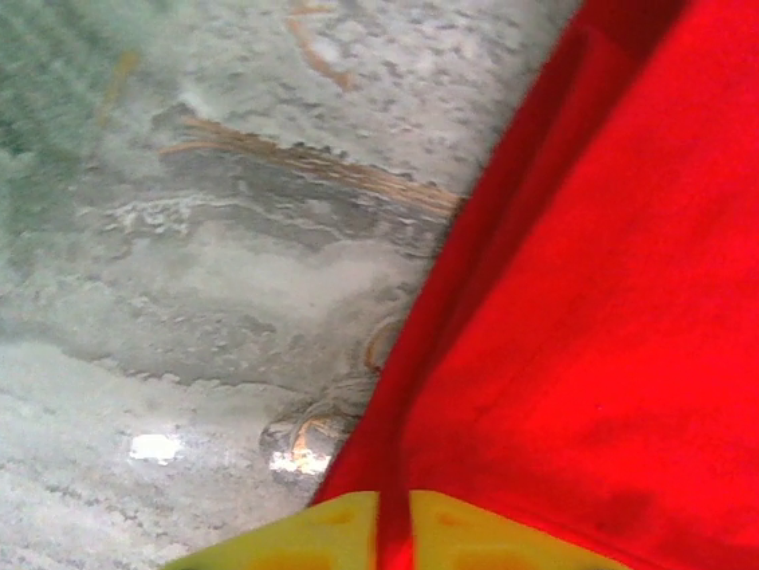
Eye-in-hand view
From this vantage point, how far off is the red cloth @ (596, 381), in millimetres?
111mm
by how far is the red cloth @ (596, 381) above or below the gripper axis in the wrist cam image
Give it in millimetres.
up: 12mm
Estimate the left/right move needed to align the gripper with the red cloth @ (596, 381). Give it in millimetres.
right: 43mm
